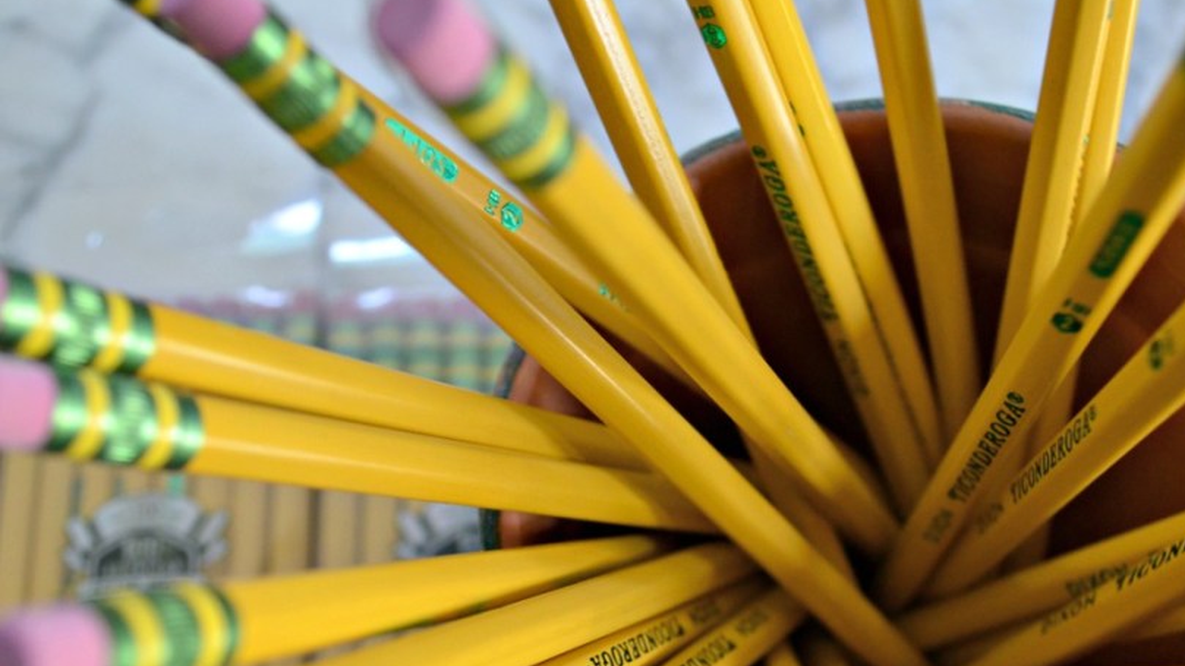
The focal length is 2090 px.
Query: Give me the range from the camera to the terracotta cup @ x=1165, y=474.
1. 25.5 centimeters
2. 11.9 centimeters
Result: 1. 25.5 centimeters
Query: closer one? the green and yellow striped ferrule @ x=123, y=420 / pixel x=633, y=631
1. the green and yellow striped ferrule @ x=123, y=420
2. pixel x=633, y=631
Result: 1. the green and yellow striped ferrule @ x=123, y=420
Query: What's nearer the camera in this picture, pixel x=119, y=438 or the yellow pencil @ x=564, y=343?
1. the yellow pencil @ x=564, y=343
2. pixel x=119, y=438
Result: 2. pixel x=119, y=438
Query: What's the depth of pixel x=369, y=595 in this frame?
1. 34.7 centimeters
2. 18.9 centimeters
Result: 2. 18.9 centimeters
